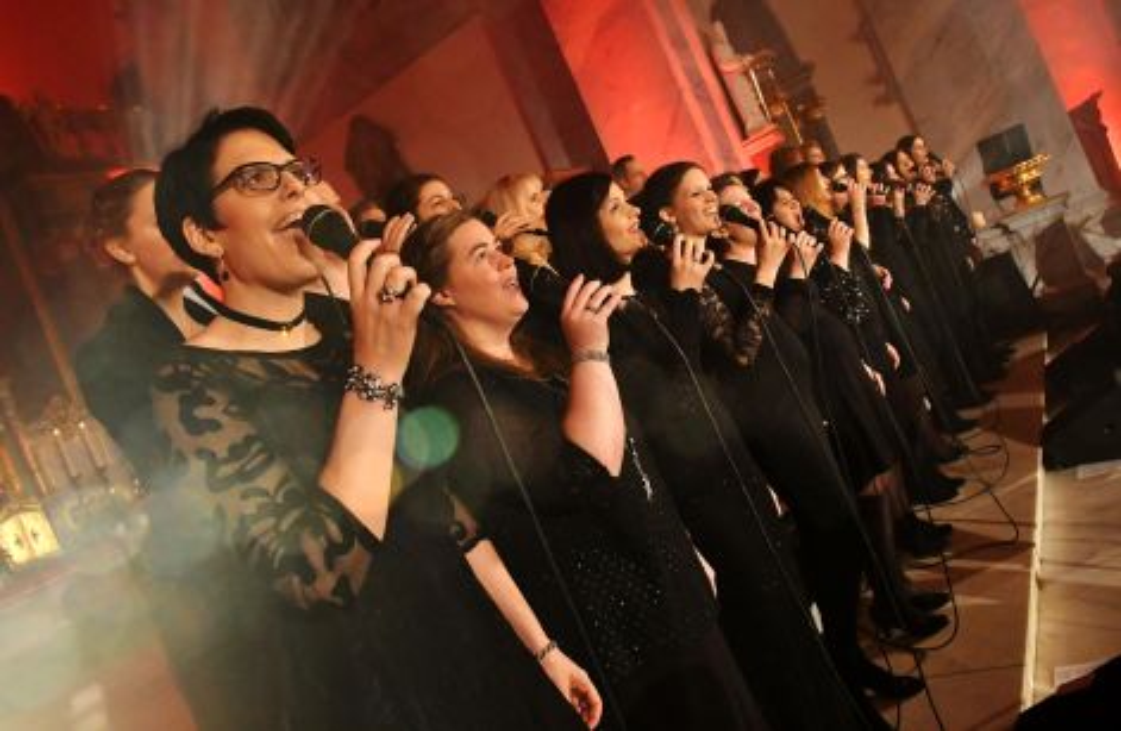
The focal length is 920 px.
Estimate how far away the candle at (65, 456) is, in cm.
563.7
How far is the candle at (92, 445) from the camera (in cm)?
570.5
